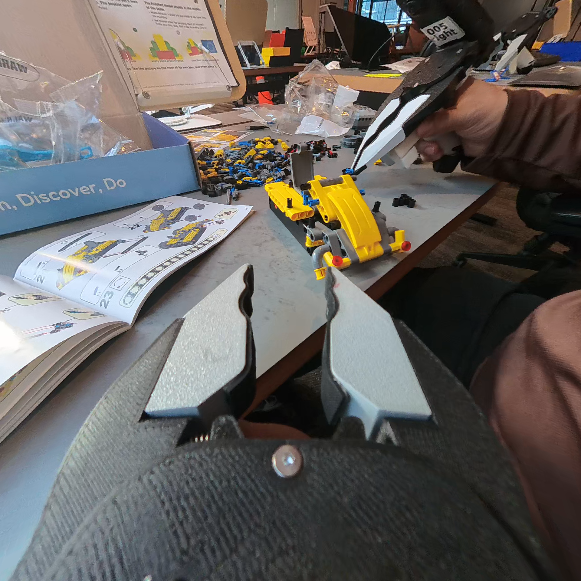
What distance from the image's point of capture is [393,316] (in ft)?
1.094

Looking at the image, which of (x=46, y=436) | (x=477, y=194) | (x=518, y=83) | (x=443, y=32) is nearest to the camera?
(x=46, y=436)

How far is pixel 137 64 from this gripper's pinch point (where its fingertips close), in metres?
0.585

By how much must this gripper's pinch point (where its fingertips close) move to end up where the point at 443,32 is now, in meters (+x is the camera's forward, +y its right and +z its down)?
(0.110, 0.165, -0.262)

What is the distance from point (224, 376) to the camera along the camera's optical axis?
0.071 m

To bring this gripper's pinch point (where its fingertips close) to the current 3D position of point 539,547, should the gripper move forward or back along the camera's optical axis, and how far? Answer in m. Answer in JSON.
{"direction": "back", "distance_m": 0.110}

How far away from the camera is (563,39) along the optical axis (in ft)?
6.514

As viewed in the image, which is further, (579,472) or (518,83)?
(518,83)

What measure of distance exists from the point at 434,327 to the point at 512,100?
0.269 meters

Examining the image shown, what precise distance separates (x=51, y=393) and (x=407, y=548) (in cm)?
17.9

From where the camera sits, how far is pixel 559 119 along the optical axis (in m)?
0.266

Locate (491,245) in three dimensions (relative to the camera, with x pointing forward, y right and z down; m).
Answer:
(1.392, 1.150, -0.258)

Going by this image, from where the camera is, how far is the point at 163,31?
0.481 m

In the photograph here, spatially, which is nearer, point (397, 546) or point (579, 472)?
point (397, 546)

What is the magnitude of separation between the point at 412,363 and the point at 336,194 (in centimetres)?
15.5

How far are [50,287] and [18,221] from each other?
12.3 centimetres

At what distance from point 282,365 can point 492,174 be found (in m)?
0.385

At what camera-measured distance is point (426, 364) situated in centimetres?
7.5

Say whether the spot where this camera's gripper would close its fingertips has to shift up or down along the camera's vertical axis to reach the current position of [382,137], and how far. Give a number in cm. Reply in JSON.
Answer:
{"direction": "up", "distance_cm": 16.4}

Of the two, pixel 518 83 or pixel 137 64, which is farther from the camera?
pixel 518 83

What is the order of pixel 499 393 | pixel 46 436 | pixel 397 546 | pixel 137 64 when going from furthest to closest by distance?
pixel 137 64
pixel 499 393
pixel 46 436
pixel 397 546

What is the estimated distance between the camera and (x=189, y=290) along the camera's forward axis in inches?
7.61

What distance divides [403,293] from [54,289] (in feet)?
1.223

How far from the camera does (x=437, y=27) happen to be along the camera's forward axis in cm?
25.9

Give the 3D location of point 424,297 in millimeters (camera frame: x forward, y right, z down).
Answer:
(325, 179, 10)

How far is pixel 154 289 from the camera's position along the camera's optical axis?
193 mm

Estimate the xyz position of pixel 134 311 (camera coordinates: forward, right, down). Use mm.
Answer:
(167, -107, 15)
